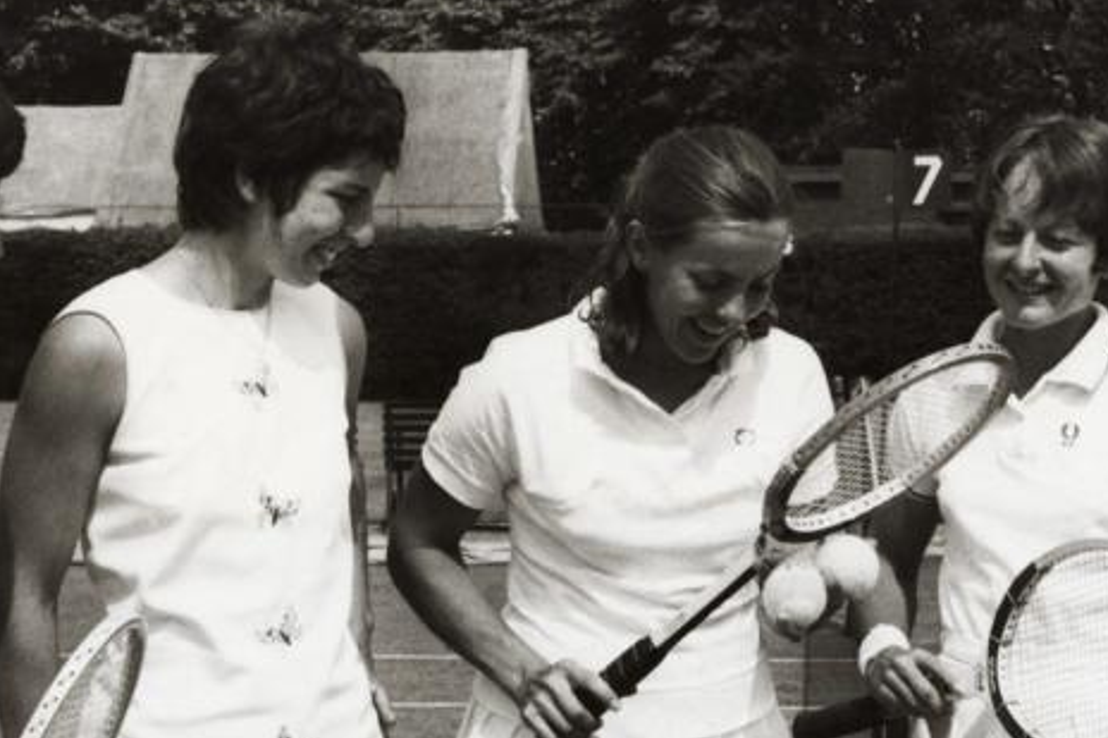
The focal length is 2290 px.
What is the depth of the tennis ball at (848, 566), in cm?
334.7
